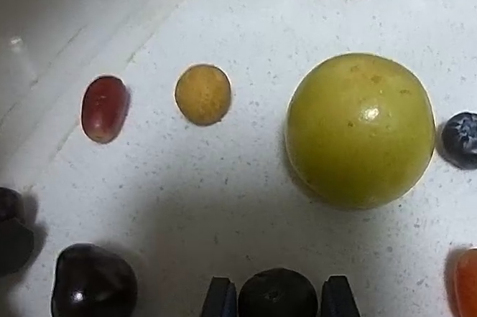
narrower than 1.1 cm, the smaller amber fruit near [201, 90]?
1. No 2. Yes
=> 1
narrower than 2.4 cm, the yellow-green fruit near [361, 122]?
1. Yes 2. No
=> 2
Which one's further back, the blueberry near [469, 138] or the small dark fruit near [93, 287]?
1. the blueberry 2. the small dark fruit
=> 1
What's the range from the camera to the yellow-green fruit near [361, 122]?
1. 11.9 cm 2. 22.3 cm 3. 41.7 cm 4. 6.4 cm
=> 1
